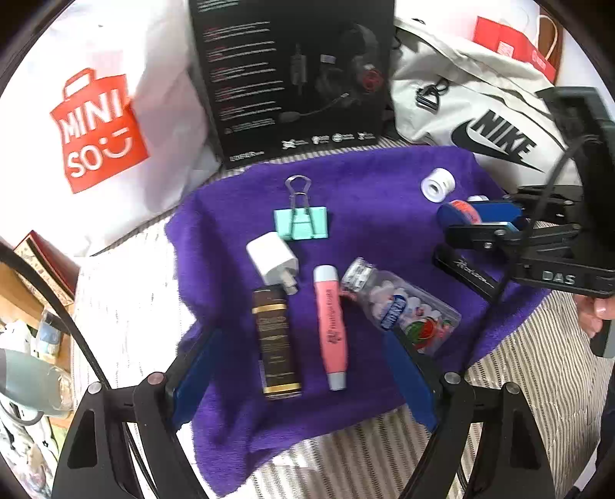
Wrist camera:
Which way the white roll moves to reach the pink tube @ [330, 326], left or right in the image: left.
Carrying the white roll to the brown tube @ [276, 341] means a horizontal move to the left in the frame.
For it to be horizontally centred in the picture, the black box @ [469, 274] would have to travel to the left.
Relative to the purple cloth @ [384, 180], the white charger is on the left in the image.
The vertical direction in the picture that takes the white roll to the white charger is down.
